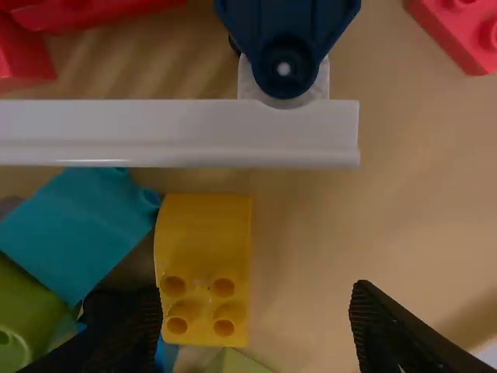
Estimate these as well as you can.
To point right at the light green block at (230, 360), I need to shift 0.011 m to the left and 0.052 m down.
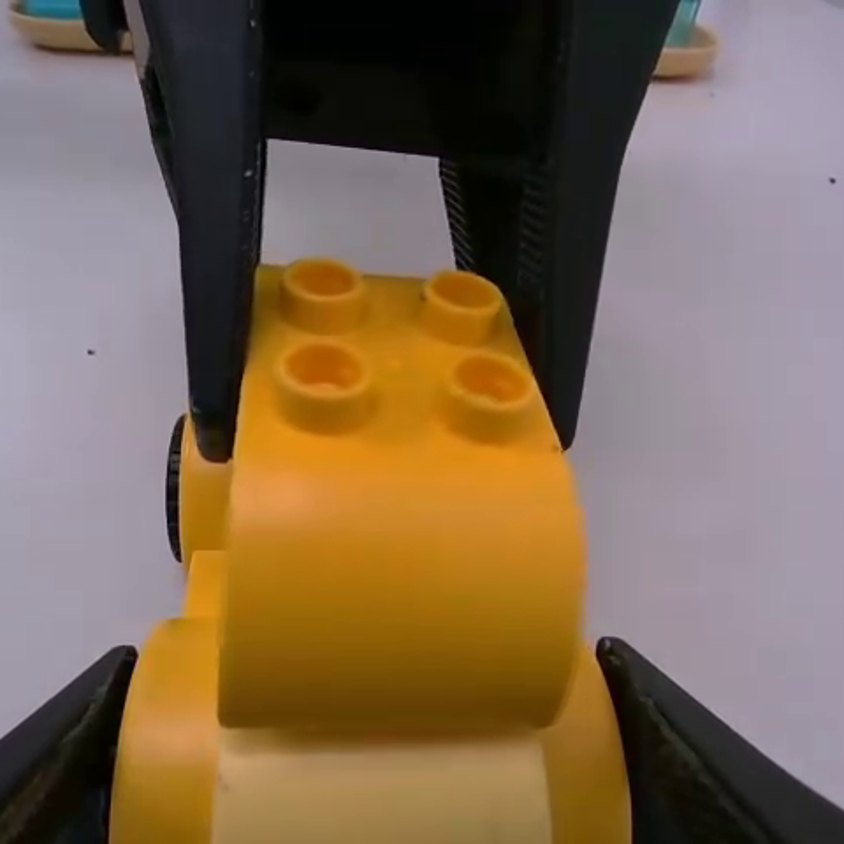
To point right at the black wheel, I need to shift 0.032 m to the left and 0.010 m up.
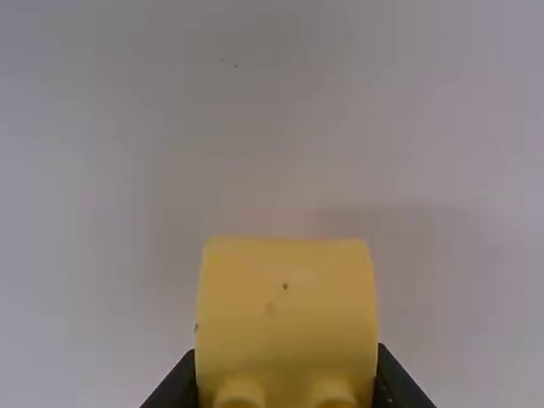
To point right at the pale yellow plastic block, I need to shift 0.000 m to the right and 0.019 m up.
